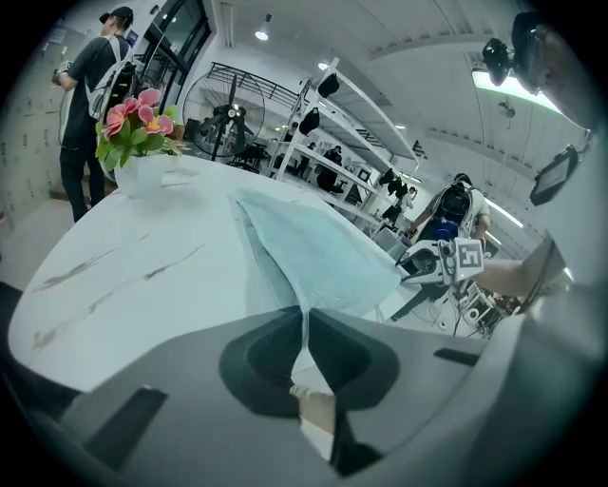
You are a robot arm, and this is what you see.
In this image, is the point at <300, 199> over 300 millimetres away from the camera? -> yes
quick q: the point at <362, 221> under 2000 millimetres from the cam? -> no
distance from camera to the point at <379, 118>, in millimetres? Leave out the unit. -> 1299
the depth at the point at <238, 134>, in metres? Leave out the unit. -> 1.097
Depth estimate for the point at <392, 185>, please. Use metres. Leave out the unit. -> 1.836
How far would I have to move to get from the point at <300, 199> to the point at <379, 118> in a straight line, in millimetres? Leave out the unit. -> 1774
